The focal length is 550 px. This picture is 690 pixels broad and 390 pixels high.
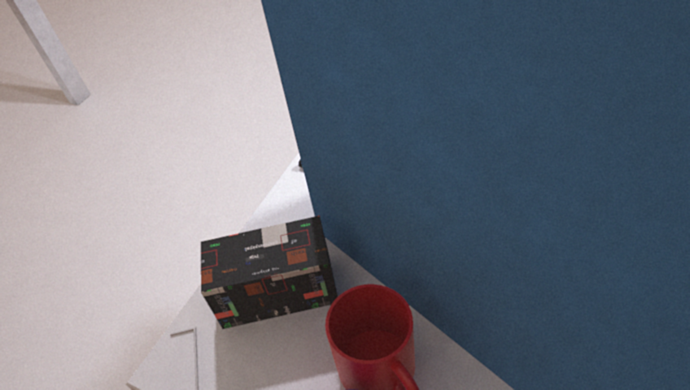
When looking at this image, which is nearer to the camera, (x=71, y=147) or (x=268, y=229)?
(x=268, y=229)

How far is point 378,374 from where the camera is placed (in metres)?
0.469

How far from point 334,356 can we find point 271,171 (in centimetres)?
164.2

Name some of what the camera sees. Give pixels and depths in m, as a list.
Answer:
- box (267, 272): 0.539 m

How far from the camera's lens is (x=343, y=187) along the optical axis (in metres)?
0.529

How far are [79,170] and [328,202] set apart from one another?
76.78 inches

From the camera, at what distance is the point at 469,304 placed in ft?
1.566

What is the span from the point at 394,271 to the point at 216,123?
6.197 ft

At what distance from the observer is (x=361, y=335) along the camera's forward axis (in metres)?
0.561

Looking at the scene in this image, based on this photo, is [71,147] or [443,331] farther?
[71,147]

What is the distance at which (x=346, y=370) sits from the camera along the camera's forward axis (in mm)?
481

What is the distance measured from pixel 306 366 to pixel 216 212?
4.905 feet

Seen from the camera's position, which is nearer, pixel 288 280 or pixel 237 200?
pixel 288 280

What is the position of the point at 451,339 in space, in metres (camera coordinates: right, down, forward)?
(0.107, 0.146, 0.552)

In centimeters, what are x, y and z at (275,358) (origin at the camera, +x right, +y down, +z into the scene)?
(-7.1, 16.8, 56.0)

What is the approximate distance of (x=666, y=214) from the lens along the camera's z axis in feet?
0.868

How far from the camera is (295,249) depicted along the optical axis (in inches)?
21.77

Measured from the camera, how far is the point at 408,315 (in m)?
0.486
